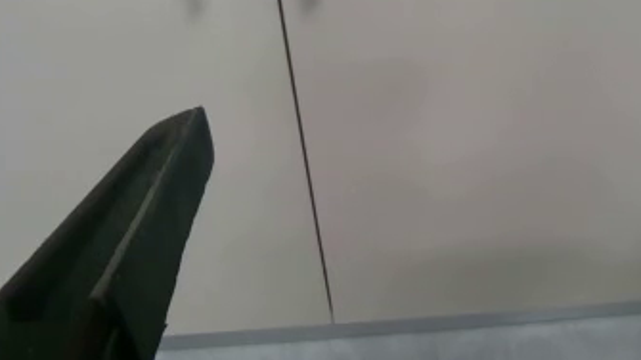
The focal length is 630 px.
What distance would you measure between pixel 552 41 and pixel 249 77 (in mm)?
205

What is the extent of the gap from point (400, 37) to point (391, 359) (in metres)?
0.451

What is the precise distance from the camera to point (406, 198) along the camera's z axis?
0.502 meters

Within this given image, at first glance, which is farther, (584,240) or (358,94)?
(584,240)

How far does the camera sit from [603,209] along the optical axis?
0.520 meters

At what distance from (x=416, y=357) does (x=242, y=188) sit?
358mm

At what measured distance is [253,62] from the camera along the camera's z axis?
0.414m

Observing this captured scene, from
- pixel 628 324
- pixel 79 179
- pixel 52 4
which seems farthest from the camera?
pixel 628 324

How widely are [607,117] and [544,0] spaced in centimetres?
12.1

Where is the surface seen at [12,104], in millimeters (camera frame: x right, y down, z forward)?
(-201, -51, 437)

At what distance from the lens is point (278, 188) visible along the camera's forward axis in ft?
1.616

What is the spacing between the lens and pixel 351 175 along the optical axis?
484 mm

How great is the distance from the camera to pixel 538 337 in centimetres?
72.9

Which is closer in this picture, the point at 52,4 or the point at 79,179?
the point at 52,4

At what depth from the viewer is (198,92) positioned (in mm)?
431

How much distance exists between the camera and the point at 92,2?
386 millimetres

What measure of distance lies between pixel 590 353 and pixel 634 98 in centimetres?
38.9

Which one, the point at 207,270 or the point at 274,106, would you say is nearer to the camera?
the point at 274,106

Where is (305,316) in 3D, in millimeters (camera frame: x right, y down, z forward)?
(-13, 131, 614)

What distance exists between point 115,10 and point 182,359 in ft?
1.629

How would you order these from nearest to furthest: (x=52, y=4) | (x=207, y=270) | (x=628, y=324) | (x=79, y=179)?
(x=52, y=4) → (x=79, y=179) → (x=207, y=270) → (x=628, y=324)

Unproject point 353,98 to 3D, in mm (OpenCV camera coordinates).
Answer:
(24, -57, 434)

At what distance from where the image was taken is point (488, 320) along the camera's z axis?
0.735 meters
